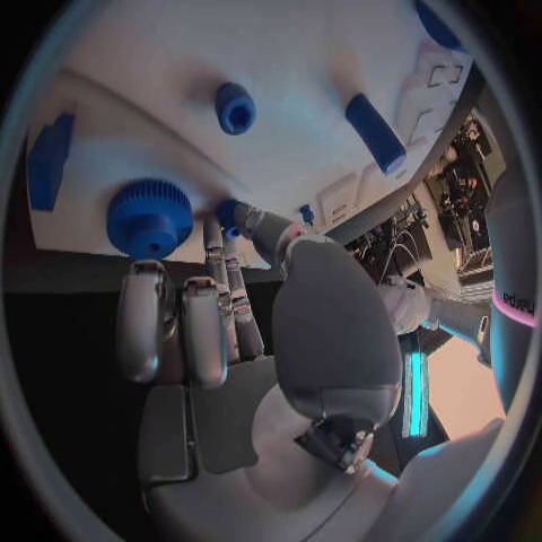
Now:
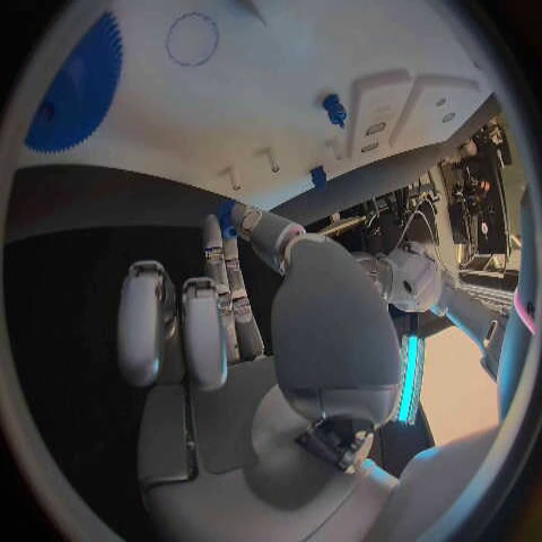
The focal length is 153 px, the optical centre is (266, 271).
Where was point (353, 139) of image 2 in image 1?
[325, 218]
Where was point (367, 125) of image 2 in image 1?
[332, 209]
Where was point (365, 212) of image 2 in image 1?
[358, 245]
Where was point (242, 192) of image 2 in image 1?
[248, 263]
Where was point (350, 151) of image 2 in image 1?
[325, 223]
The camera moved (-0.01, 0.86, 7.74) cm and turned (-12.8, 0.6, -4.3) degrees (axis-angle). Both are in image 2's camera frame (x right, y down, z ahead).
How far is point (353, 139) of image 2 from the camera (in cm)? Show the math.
In image 1: (325, 218)
Lens distortion: too large to triangulate
Estimated depth ~ 12.9 cm
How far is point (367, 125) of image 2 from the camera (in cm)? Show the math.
In image 1: (332, 209)
Lens distortion: too large to triangulate
Estimated depth ~ 10.6 cm
